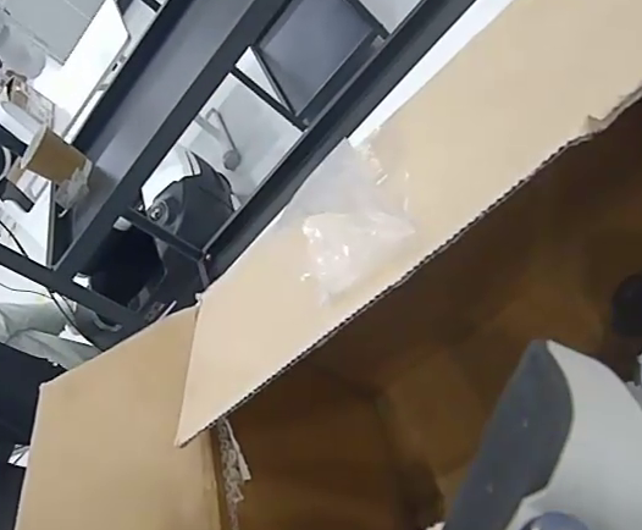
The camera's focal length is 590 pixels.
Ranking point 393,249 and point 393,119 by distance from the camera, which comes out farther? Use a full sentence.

Looking at point 393,249 and point 393,119, the one further back is point 393,119.

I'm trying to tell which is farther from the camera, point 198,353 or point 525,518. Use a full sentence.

Measured from the camera, the farther of point 198,353 and point 525,518 is point 198,353.

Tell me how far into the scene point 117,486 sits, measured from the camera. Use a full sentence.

The camera is separated from point 117,486 by 10.3 in.

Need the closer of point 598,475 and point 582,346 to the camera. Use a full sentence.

Of point 598,475 and point 582,346, the shallower in depth is point 598,475.

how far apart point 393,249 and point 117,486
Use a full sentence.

The vector from point 393,249 to point 117,486 has a length of 6.6 in.

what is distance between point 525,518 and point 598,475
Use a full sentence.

distance from point 525,518 to point 598,475 is roughly 0.4 in

